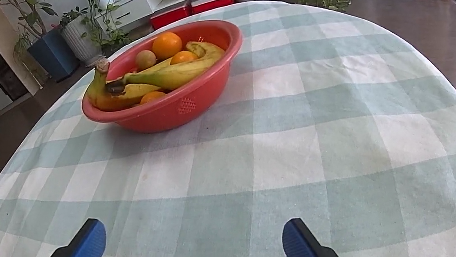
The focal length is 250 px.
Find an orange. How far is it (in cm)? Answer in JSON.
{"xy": [167, 43], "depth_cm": 29.9}
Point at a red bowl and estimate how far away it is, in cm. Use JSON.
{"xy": [163, 119], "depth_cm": 22.7}
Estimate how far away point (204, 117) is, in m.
0.250
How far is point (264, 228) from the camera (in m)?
0.155
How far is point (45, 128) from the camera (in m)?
0.402
